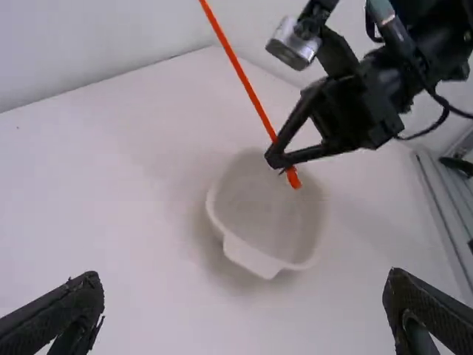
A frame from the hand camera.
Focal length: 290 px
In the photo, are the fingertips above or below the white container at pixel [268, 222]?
Below
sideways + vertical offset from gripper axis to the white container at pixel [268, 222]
Right by 3.4 cm and down by 14.7 cm
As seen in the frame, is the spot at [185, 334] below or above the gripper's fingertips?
Below
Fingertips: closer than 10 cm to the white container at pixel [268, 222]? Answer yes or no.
No
